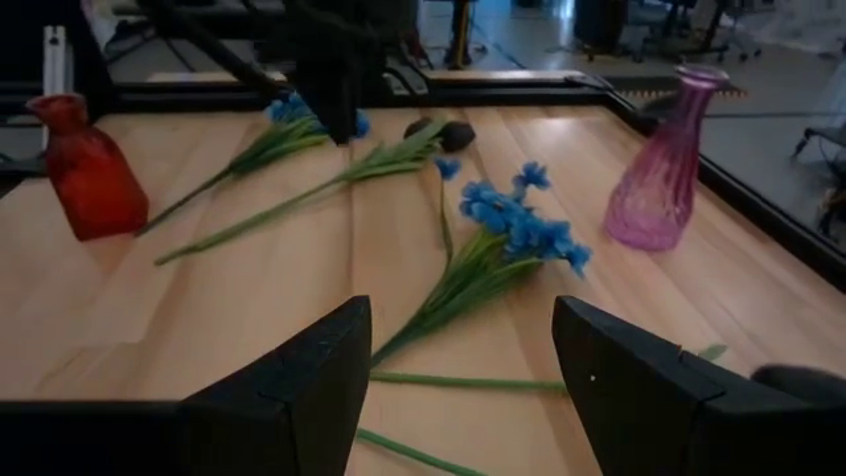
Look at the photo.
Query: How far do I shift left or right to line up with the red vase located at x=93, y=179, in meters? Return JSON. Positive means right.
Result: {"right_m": -0.281}
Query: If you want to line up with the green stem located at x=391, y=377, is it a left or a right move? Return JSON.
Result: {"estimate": "left"}
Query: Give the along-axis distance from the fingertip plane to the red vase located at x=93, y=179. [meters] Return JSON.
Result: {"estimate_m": 0.243}
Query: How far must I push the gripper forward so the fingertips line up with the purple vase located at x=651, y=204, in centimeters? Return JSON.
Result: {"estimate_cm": 25.2}
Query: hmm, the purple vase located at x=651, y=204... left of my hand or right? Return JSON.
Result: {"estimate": "right"}
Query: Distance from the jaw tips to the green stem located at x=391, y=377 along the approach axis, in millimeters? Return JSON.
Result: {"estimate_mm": 122}
